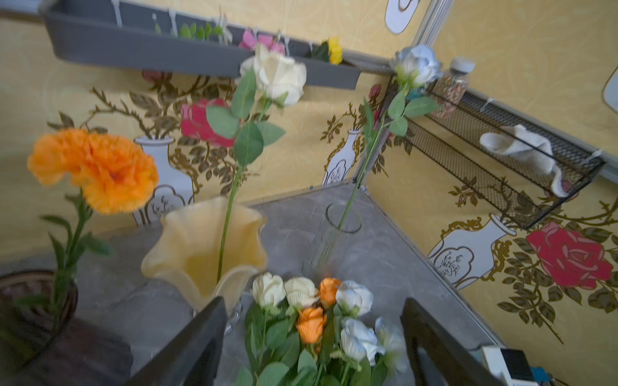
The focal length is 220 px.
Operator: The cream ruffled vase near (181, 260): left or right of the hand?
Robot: left
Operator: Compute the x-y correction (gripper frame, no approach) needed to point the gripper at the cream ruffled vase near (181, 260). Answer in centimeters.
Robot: 17.4 centimeters left; 12.6 centimeters down
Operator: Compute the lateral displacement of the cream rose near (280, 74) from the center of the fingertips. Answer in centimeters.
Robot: 3.7 centimeters left
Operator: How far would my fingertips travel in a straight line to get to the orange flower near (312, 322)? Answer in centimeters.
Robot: 35.2 centimeters
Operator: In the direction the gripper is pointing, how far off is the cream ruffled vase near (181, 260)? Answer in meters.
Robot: 0.155 meters
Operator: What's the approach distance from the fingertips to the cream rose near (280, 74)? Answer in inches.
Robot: 9.0 inches
